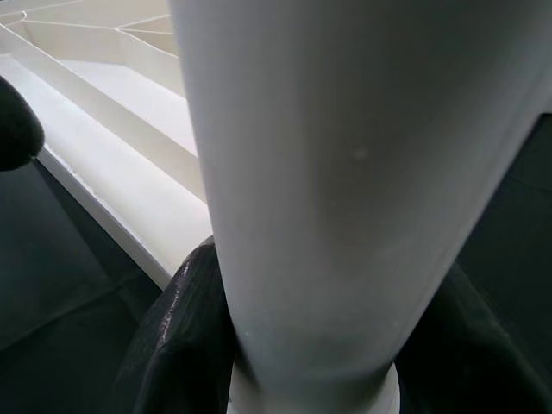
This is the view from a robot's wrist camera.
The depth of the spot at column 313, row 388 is 2.5 in.
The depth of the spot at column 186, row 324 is 2.3 in.
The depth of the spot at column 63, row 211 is 7.3 in.
